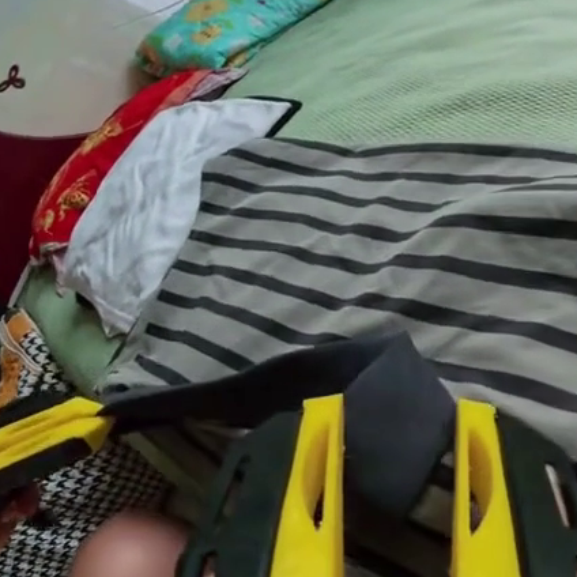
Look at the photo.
The camera's distance to the point at (328, 282) comes out to 358 mm.
distance from the point at (328, 282) to the point at (407, 188) is roughly 123 mm
Relative to the camera, the point at (339, 95) sits at a depth of 584 mm.
